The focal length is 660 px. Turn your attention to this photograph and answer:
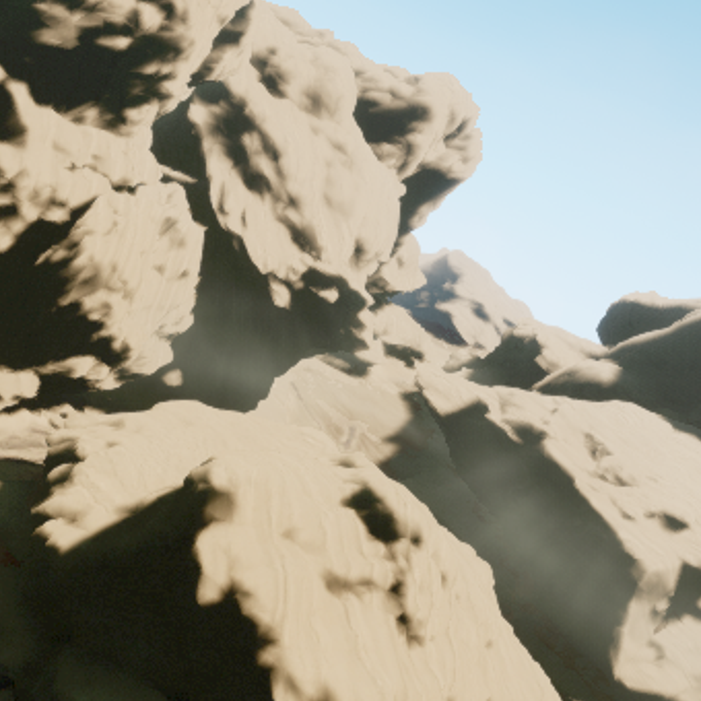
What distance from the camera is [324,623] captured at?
93.0ft

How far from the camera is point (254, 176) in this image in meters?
66.7

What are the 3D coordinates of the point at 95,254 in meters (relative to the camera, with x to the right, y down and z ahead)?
(-17.18, -6.69, 43.64)

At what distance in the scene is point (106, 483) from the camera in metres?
33.1

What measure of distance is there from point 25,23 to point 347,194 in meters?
36.9

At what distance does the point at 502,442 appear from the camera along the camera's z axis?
216ft

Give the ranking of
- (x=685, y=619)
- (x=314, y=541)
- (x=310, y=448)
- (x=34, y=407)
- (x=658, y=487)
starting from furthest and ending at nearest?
(x=658, y=487), (x=685, y=619), (x=34, y=407), (x=310, y=448), (x=314, y=541)

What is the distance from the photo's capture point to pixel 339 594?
29.5m

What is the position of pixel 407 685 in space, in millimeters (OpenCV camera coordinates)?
(2207, 12916, 29236)

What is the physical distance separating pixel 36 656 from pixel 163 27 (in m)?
38.6

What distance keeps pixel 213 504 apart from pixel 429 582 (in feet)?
35.0

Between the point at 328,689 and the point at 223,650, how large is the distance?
5.14m

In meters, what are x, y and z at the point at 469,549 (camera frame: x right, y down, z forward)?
(7.15, 11.56, 43.17)

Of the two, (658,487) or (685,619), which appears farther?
(658,487)

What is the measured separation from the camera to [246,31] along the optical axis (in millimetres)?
53799

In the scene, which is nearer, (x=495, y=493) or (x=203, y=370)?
(x=203, y=370)

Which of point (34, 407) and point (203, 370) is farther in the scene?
point (203, 370)

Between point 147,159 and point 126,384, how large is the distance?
22289mm

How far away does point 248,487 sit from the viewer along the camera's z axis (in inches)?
1113

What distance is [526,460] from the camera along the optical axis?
62.9 m

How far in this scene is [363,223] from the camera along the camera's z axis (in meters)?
73.2

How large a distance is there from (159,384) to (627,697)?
41999 millimetres

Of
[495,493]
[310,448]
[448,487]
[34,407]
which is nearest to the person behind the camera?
[310,448]
